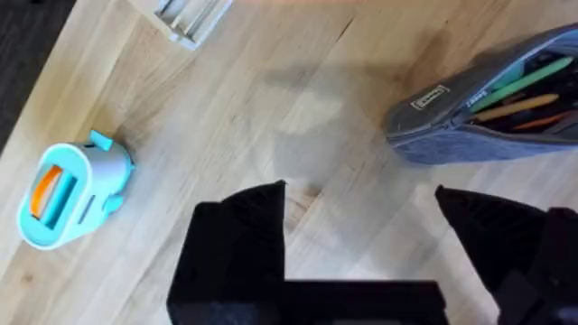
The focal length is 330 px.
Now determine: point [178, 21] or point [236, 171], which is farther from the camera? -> point [236, 171]
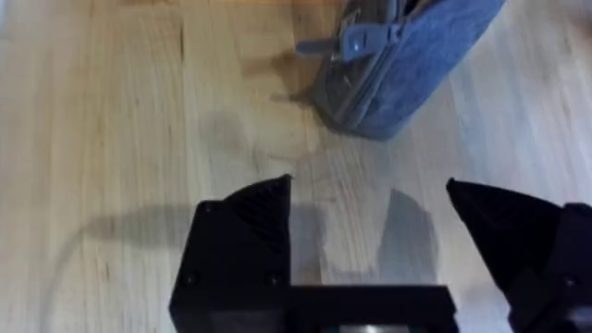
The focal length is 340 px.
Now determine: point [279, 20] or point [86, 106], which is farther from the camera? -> point [279, 20]
